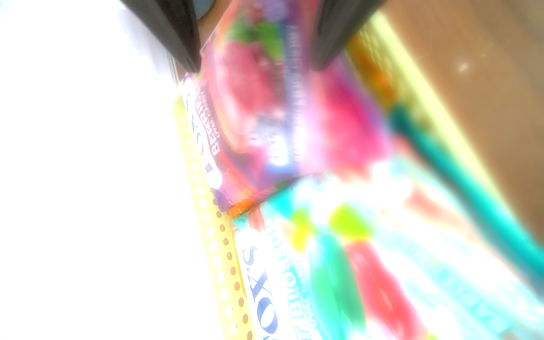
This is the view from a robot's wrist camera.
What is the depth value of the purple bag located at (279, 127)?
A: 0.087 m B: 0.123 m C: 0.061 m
B: 0.123 m
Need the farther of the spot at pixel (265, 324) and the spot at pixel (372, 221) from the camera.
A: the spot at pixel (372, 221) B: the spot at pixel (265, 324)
B: the spot at pixel (265, 324)
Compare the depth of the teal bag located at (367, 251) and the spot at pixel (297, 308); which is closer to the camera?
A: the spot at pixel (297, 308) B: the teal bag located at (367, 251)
B: the teal bag located at (367, 251)
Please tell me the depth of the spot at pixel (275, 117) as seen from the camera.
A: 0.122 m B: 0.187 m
A: 0.122 m
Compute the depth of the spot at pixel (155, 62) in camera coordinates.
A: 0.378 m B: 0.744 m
A: 0.378 m
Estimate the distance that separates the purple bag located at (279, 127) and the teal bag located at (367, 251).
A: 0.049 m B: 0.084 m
B: 0.084 m
